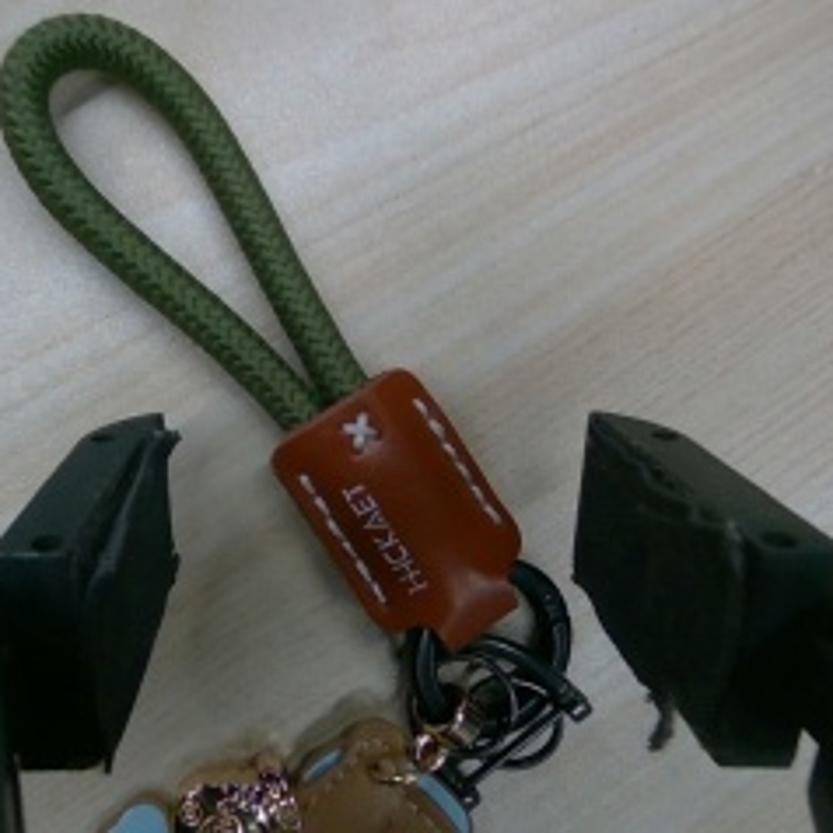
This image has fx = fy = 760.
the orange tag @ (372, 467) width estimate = 0.9 inches
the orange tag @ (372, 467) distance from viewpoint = 4.1 inches
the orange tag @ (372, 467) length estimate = 1.5 inches
